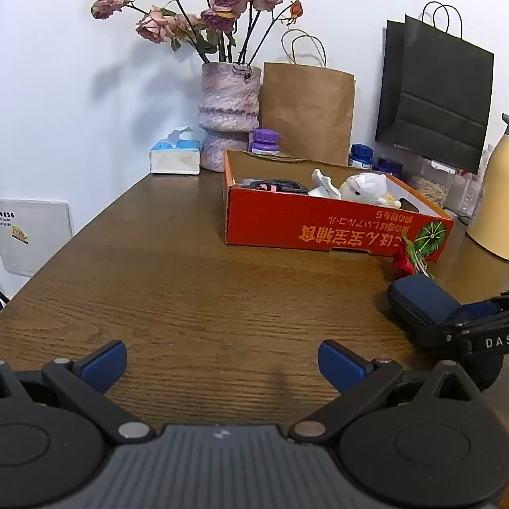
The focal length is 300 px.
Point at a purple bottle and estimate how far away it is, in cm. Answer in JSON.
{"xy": [266, 140], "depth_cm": 56.5}
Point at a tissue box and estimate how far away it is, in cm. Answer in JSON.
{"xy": [167, 158], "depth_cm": 57.5}
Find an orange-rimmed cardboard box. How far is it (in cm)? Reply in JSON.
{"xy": [261, 218], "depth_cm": 33.3}
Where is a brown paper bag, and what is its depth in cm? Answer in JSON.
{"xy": [308, 102], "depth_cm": 55.3}
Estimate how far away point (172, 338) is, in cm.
22.5
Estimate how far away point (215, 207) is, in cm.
45.5
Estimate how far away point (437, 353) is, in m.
0.204
